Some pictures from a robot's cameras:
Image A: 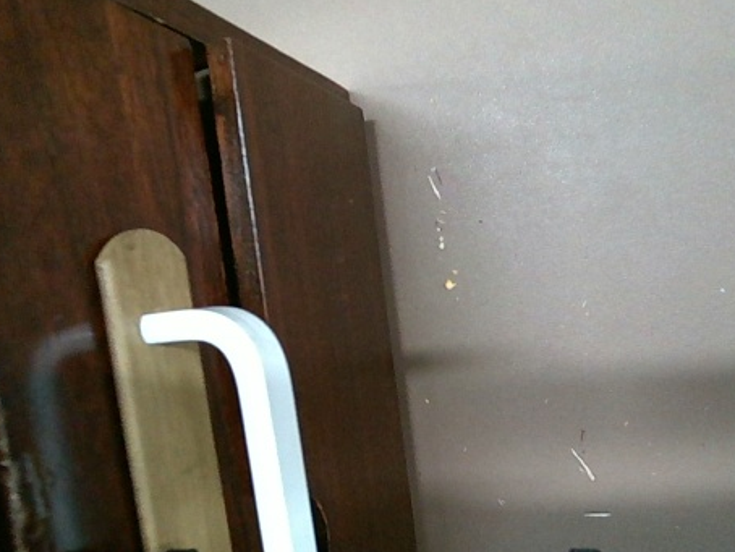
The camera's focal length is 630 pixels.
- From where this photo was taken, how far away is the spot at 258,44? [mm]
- 223 millimetres
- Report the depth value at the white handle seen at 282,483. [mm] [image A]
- 146 millimetres
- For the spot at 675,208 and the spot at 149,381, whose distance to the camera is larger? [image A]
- the spot at 675,208
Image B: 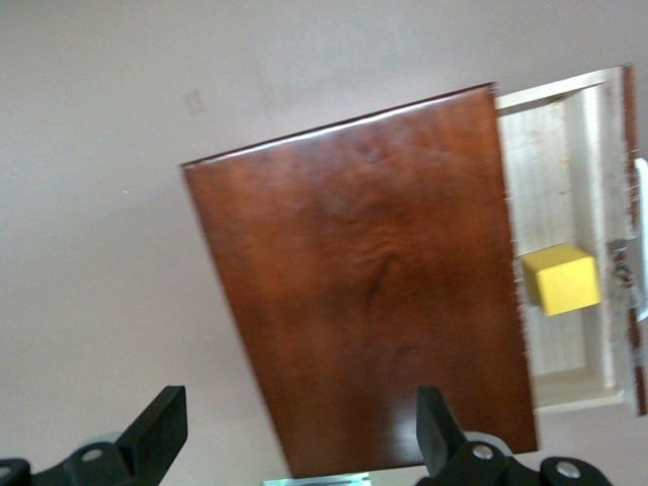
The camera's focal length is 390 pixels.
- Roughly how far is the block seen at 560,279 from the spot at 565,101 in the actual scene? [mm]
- 195 millimetres
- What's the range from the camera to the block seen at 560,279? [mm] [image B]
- 366 millimetres
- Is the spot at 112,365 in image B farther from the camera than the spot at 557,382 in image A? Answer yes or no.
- yes
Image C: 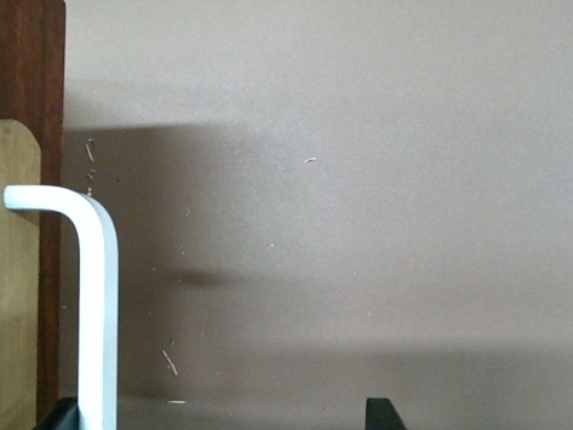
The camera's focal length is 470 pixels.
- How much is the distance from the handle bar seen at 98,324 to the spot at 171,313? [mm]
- 144 millimetres
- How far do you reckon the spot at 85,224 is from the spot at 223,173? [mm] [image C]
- 143 millimetres
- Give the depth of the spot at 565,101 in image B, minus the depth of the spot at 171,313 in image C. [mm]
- 135 millimetres
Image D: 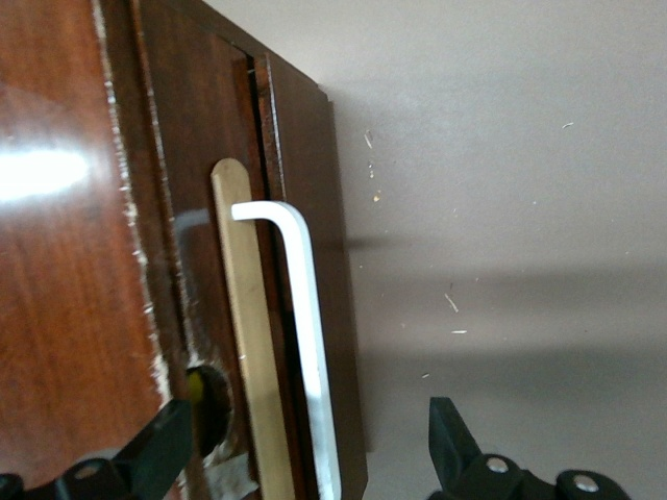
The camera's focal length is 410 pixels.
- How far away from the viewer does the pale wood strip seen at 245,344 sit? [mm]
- 178 millimetres
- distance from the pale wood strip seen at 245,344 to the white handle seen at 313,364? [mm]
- 31 millimetres
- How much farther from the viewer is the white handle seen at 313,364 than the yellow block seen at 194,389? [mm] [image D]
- 26 millimetres
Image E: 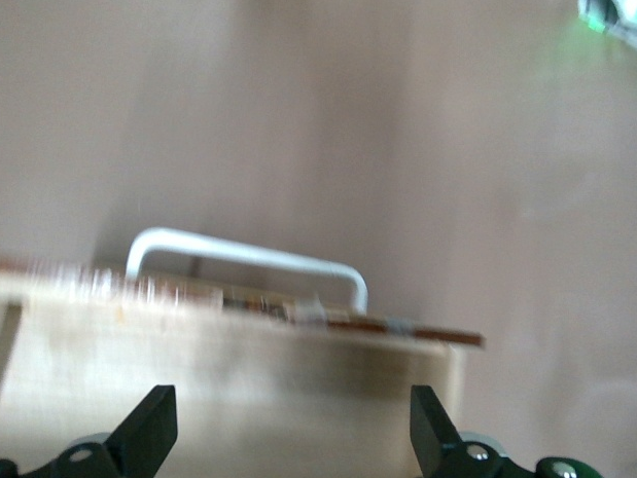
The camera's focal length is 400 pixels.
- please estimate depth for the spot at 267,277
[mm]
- 430 millimetres
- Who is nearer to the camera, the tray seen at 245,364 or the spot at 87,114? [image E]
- the tray seen at 245,364
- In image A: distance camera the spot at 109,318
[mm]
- 148 millimetres
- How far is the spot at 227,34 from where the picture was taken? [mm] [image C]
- 287 millimetres
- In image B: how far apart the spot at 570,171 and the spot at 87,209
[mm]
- 643 millimetres
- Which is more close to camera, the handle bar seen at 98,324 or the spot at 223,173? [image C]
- the handle bar seen at 98,324
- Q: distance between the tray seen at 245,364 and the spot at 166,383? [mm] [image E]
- 65 millimetres
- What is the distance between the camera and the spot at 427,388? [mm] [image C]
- 266 millimetres
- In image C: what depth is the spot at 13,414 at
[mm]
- 149 millimetres
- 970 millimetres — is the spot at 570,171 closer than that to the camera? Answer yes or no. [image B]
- yes
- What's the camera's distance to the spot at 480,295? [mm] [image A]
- 278 millimetres
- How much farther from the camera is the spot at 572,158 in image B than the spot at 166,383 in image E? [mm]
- 99 millimetres
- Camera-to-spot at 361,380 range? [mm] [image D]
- 346 millimetres
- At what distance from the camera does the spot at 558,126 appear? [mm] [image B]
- 439 millimetres
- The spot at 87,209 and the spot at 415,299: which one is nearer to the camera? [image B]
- the spot at 415,299
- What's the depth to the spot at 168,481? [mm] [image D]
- 130 millimetres
